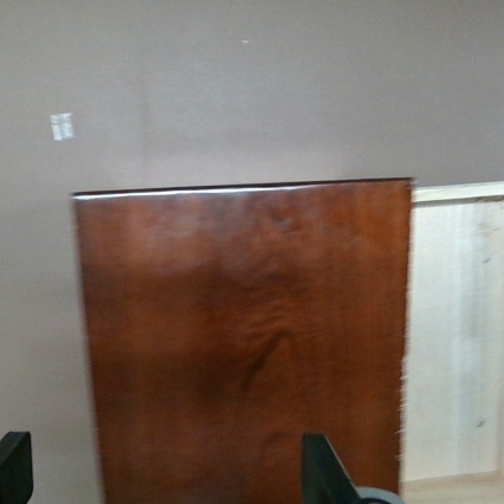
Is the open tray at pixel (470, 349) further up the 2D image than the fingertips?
yes
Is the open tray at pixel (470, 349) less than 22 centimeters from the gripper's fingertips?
no
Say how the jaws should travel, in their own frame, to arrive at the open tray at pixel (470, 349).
right 28.8 centimeters / down 4.3 centimeters / forward 29.5 centimeters
